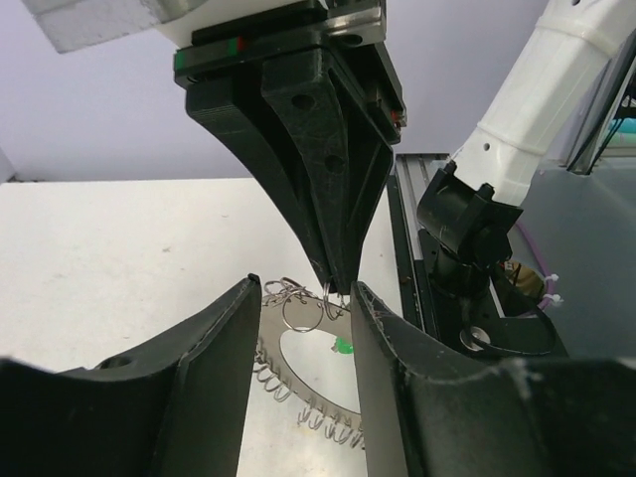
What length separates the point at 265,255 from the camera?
0.53 m

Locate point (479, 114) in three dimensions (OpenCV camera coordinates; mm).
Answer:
(266, -208, 631)

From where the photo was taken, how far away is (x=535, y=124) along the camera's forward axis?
319mm

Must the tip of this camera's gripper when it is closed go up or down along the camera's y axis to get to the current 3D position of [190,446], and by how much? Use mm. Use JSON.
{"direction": "down", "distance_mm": 21}

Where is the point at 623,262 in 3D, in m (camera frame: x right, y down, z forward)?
(0.384, 0.025, 0.482)

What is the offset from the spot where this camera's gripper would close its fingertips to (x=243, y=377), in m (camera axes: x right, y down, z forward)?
(-0.017, 0.024, -0.030)

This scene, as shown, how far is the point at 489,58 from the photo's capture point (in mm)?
572

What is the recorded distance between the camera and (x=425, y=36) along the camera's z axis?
1.831 ft

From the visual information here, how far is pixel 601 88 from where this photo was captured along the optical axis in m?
0.56

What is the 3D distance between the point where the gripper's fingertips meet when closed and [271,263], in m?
0.37

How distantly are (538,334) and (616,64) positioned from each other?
0.41m

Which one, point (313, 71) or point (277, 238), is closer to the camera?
point (313, 71)

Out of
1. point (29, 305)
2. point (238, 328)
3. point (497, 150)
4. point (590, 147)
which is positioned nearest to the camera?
point (238, 328)

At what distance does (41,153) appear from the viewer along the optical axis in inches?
28.40

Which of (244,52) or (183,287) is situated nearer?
(244,52)

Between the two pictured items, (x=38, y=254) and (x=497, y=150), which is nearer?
(x=497, y=150)

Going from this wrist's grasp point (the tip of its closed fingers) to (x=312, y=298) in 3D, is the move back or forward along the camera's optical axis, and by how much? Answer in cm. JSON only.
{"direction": "forward", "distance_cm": 5.6}

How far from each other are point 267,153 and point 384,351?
3.93 inches

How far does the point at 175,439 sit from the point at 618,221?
657 millimetres

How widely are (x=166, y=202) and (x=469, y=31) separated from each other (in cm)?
52.5

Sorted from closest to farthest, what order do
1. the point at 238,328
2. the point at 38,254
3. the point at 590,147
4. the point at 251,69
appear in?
the point at 238,328 < the point at 251,69 < the point at 38,254 < the point at 590,147

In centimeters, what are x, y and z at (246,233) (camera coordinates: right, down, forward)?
(-10.0, -1.4, 56.6)

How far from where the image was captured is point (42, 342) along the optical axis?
1.447 feet

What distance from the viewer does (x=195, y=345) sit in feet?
0.28

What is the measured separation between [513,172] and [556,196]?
319mm

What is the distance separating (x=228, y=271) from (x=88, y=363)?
0.606 feet

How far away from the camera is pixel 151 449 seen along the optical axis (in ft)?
0.20
